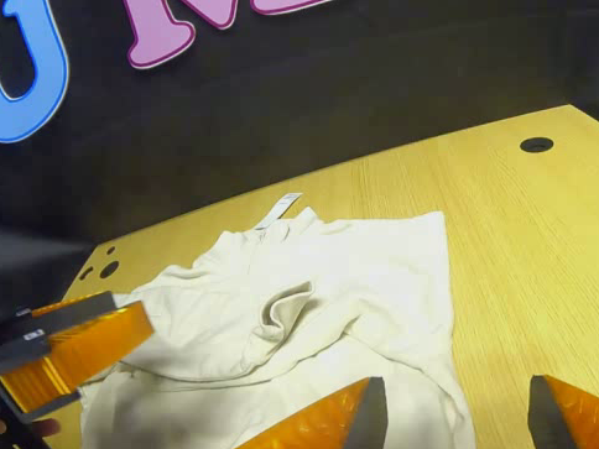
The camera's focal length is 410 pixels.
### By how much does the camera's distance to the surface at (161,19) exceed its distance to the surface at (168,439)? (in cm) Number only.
14.3

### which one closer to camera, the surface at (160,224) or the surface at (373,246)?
surface at (373,246)

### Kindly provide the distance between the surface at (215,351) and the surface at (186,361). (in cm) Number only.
4.7

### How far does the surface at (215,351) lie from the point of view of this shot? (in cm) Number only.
44.6

